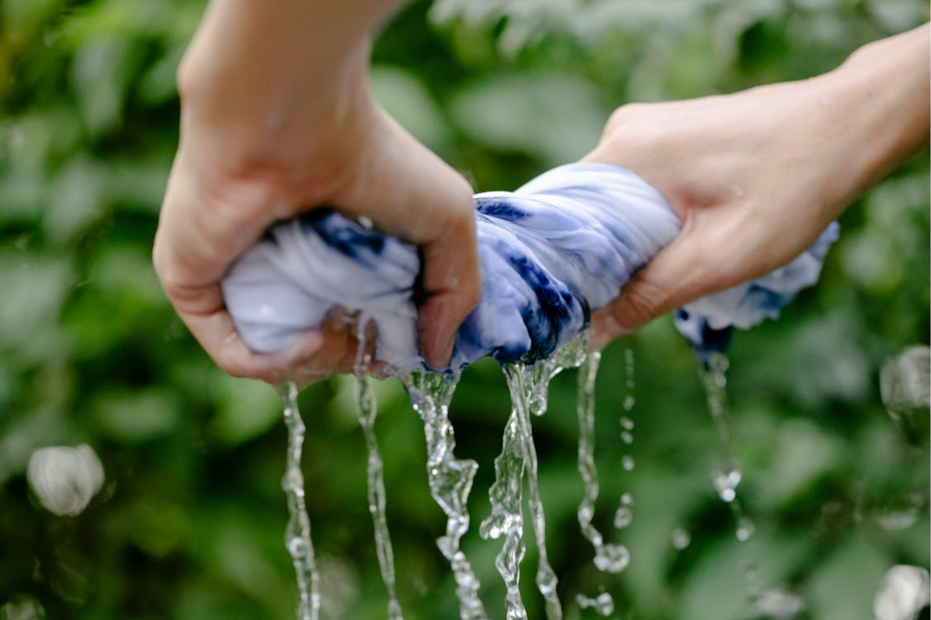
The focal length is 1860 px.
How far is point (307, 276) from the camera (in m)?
0.87
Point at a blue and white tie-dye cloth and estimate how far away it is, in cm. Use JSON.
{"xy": [521, 271], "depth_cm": 95.9}
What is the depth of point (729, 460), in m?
1.42
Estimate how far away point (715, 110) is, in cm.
114.1
